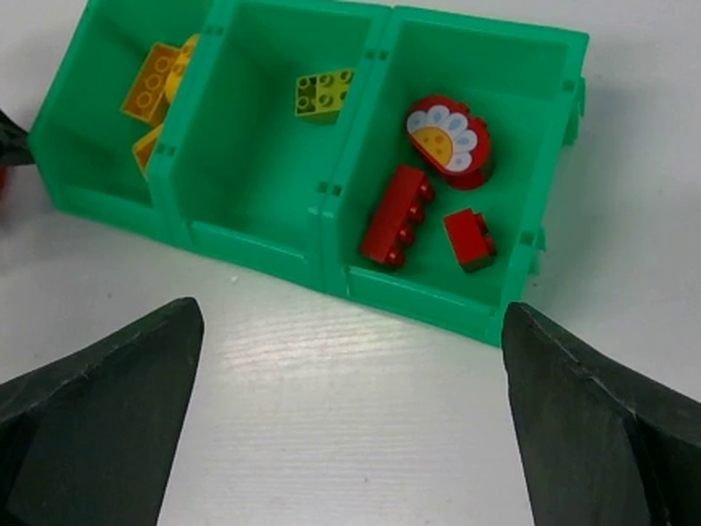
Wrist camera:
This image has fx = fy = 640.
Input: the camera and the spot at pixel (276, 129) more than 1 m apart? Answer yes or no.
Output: no
